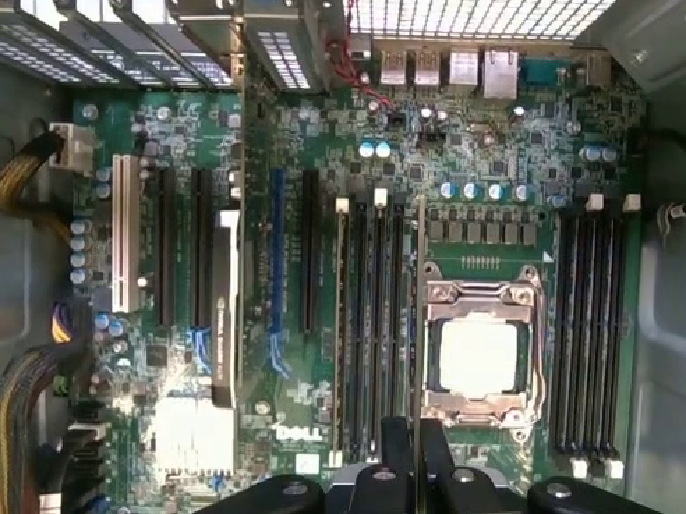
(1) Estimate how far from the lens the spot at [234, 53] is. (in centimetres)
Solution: I'd say 24.0 cm.
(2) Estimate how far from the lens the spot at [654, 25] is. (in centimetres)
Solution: I'd say 20.6 cm.
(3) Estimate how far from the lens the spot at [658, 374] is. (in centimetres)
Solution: I'd say 28.1 cm.
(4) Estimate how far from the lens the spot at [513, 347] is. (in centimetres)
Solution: I'd say 30.1 cm.
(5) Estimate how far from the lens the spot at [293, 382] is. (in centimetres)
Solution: I'd say 31.6 cm.
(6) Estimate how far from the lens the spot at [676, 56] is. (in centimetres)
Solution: I'd say 21.1 cm.
